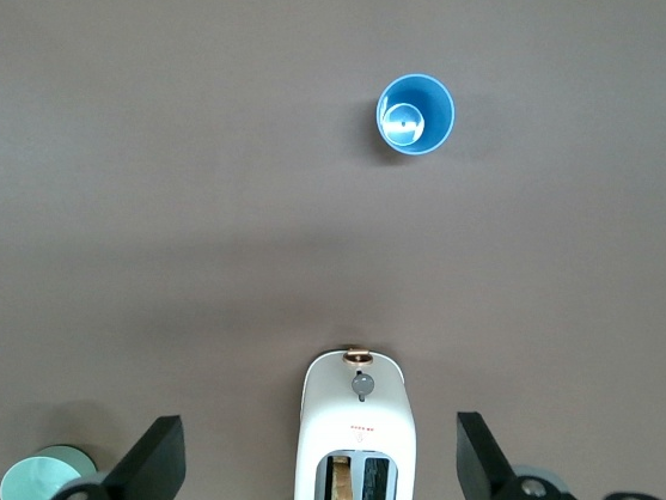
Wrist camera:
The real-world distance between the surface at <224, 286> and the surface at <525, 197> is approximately 41.9 cm.
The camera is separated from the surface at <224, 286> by 63.1 cm.
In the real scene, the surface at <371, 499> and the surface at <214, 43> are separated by 57.0 cm, point to point.
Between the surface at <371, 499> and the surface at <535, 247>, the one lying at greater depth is the surface at <535, 247>.
